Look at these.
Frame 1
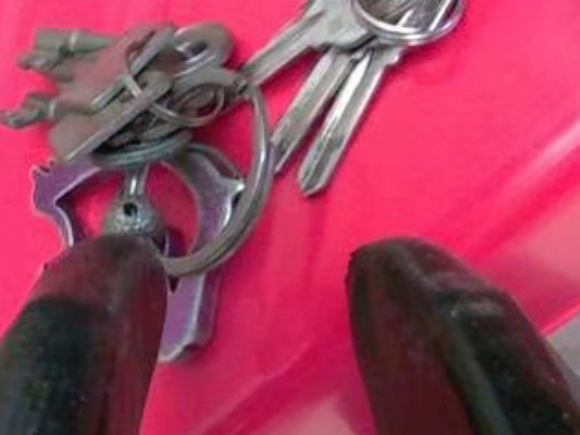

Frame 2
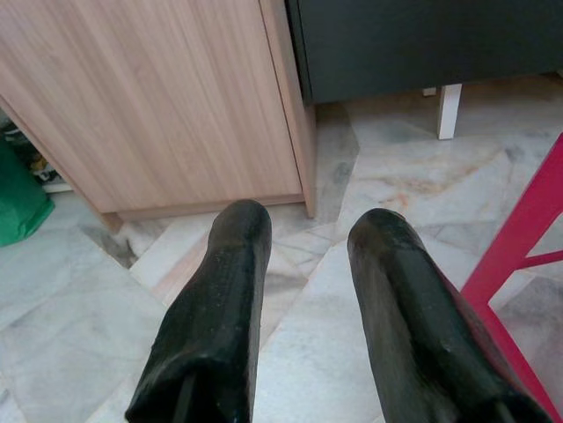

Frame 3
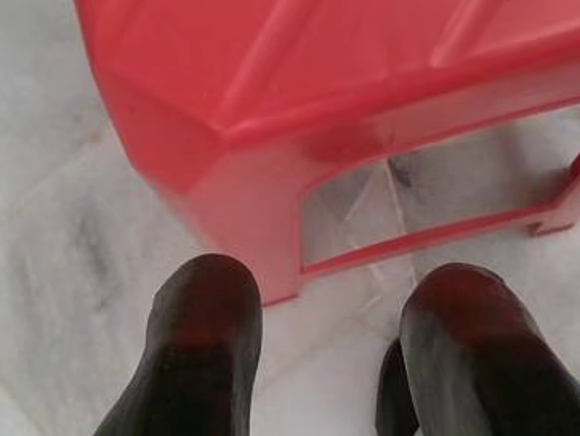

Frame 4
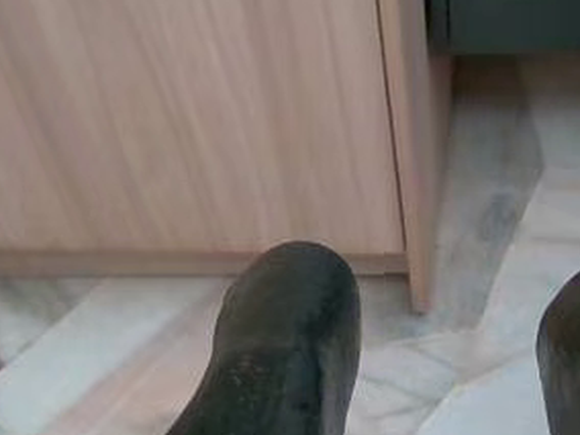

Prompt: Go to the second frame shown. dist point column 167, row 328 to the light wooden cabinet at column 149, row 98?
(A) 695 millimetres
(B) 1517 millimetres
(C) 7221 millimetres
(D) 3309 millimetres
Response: (A) 695 millimetres

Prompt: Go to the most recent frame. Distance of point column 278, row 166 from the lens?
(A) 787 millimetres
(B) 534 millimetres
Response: (A) 787 millimetres

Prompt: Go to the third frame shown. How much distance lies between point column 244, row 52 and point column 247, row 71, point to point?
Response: 6 millimetres

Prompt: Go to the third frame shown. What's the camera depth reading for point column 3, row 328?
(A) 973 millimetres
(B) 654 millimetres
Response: (B) 654 millimetres

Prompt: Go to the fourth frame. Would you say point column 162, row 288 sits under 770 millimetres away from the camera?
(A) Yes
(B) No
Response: (B) No

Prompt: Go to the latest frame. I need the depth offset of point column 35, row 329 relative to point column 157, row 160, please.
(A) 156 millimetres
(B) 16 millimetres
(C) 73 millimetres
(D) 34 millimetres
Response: (A) 156 millimetres

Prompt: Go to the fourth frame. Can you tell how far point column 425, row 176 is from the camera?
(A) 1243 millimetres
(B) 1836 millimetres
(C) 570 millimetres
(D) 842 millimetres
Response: (D) 842 millimetres

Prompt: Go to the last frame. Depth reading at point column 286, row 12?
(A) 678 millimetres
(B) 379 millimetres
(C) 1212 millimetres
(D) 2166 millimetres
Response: (A) 678 millimetres

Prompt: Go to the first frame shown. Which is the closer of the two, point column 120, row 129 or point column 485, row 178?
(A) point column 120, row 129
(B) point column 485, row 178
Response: (B) point column 485, row 178

